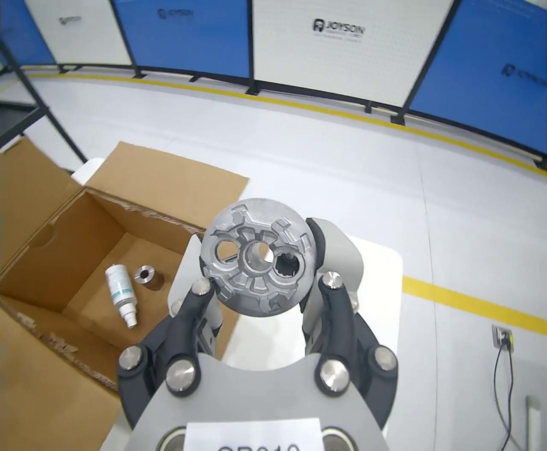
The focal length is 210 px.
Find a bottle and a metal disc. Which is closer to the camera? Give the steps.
Bottle: at (120, 293), depth: about 37.7 cm
Metal disc: at (257, 238), depth: about 10.1 cm
Compare the depths: 10.1 < 37.7
Closer to the camera: metal disc
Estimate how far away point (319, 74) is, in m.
1.961
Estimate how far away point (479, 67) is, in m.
1.462
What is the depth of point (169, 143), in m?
1.659
